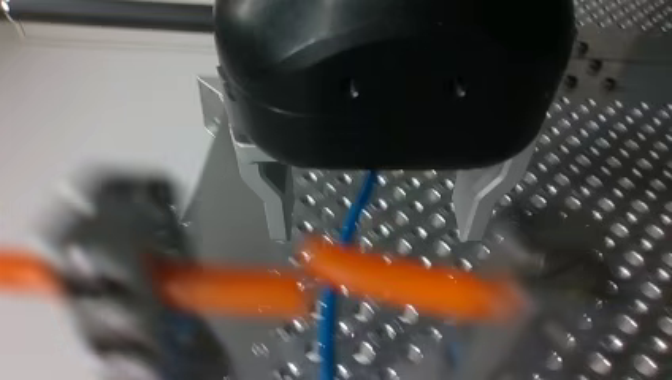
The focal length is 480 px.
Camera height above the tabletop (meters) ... 0.18
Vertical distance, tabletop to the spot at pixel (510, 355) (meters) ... 0.00
